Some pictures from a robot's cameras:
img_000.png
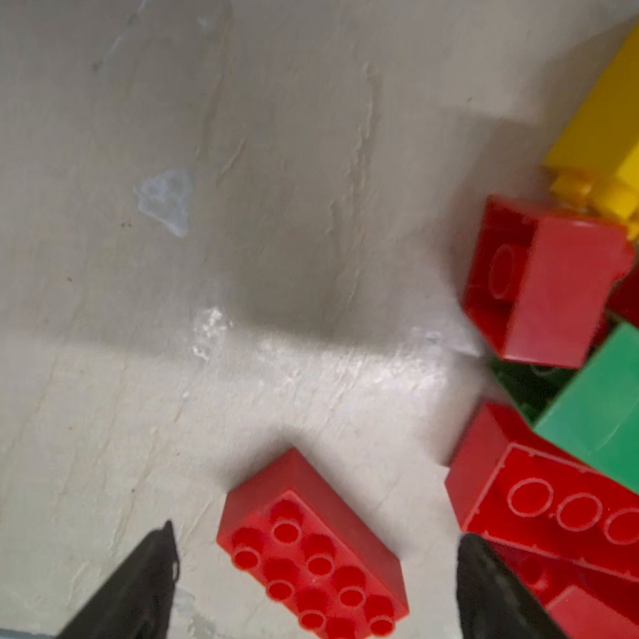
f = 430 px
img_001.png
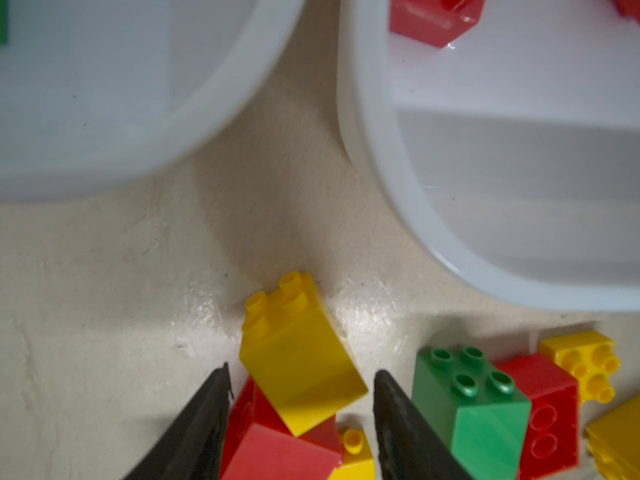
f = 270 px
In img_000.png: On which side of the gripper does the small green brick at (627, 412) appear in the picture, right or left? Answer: Right.
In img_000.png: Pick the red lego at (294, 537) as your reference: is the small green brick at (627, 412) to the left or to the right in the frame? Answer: Right.
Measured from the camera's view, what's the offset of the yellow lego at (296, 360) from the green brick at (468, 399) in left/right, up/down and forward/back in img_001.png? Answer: Left 0.070 metres, up 0.022 metres, back 0.016 metres.
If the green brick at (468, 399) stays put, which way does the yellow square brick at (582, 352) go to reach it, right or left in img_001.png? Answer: Left.
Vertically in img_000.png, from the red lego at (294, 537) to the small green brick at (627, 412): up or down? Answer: Up.
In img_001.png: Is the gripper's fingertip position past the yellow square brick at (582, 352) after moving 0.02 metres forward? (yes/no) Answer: No.
